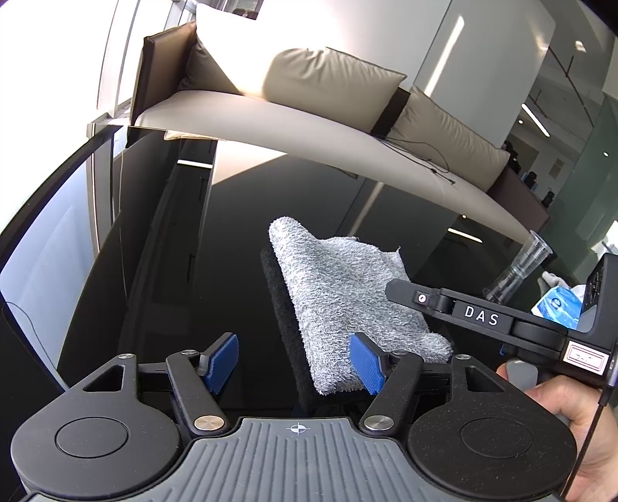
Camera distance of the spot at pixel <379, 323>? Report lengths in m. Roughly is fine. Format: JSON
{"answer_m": 0.19}
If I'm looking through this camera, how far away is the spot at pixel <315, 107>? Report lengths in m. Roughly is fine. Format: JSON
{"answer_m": 1.09}
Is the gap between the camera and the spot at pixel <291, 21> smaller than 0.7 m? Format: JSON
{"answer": false}
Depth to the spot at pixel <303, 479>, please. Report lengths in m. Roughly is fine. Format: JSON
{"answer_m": 0.04}
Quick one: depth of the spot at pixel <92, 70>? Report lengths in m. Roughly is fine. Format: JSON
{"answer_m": 1.24}
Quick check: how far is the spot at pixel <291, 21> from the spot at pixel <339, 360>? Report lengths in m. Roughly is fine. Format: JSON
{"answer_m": 1.58}
